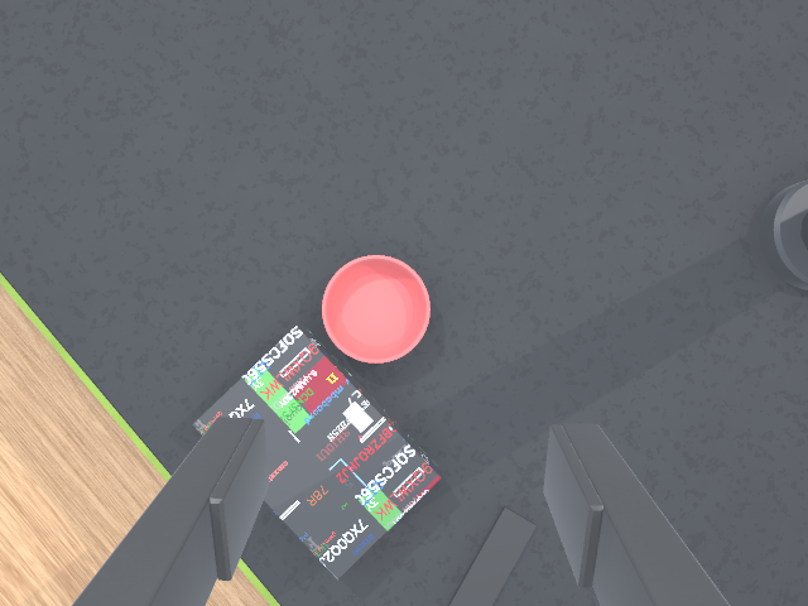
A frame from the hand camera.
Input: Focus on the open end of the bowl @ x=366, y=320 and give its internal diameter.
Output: 77 millimetres
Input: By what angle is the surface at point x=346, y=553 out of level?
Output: 0°
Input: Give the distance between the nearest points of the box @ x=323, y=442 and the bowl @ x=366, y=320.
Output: 10 millimetres
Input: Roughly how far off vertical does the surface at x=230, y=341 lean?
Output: 90°
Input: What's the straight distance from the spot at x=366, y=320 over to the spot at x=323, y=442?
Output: 98 millimetres
